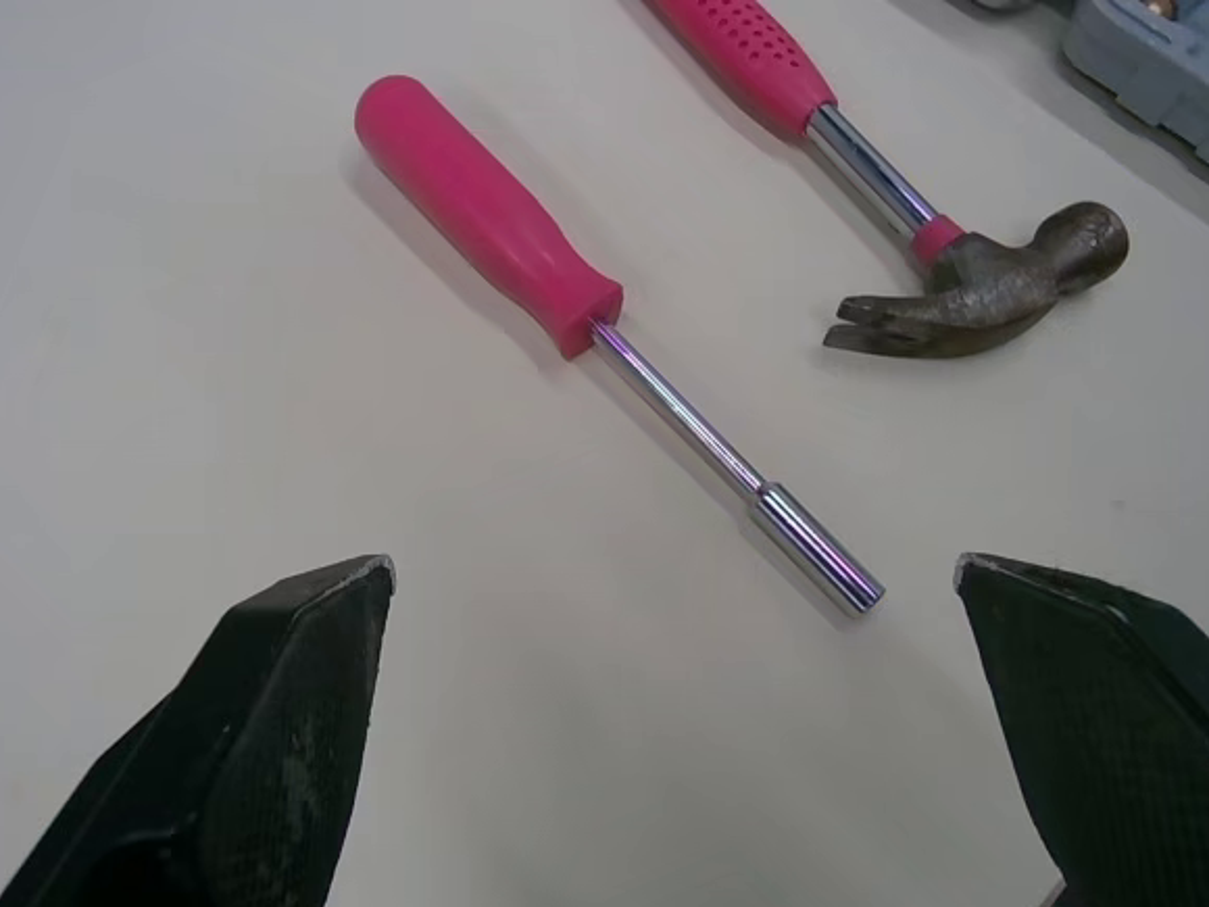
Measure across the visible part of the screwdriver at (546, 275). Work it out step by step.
Physical span ≈ 17.2 cm
Endpoints: (367, 90), (869, 609)
Apparent span = √((869 − 367)² + (609 − 90)²) = 722 px
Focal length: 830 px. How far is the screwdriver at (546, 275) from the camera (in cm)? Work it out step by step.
Distance = focal length × physical span ÷ apparent span = 830 × 17.2 ÷ 722 = 19.8 cm
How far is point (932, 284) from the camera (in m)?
0.201
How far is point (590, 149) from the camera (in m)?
0.222
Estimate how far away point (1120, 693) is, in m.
0.070
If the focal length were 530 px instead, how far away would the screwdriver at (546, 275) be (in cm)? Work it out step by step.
Distance = focal length × physical span ÷ apparent span = 530 × 17.2 ÷ 722 = 12.6 cm
